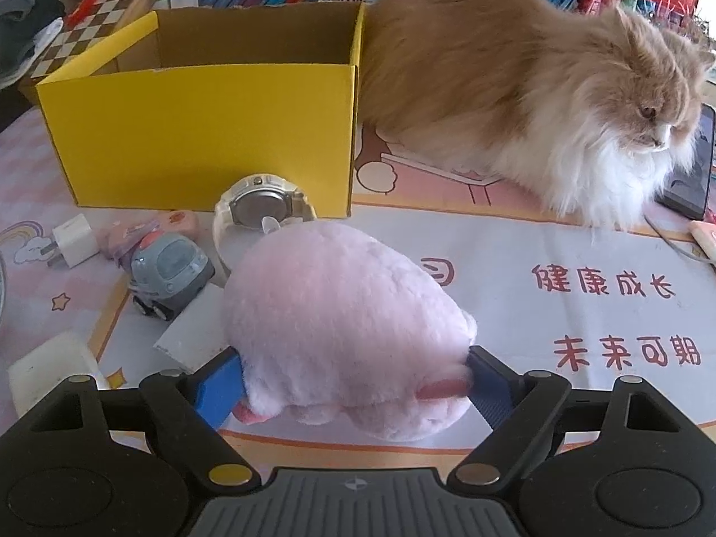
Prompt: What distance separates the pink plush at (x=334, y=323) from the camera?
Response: roughly 12.2 cm

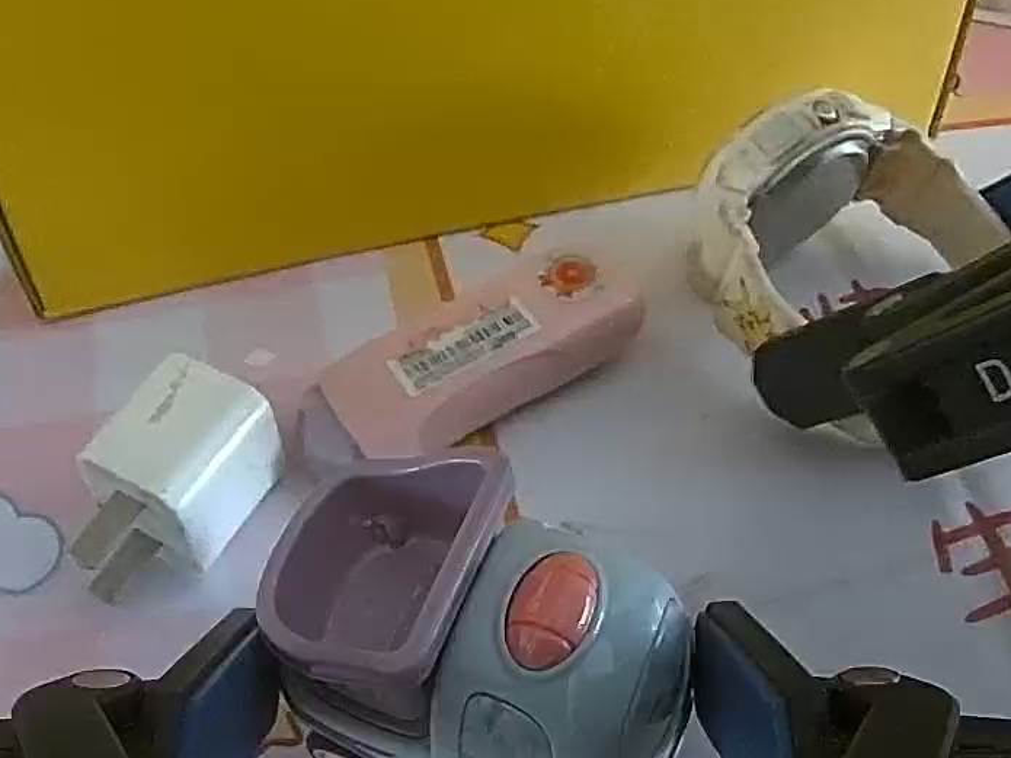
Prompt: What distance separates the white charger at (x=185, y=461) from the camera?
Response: roughly 18.2 cm

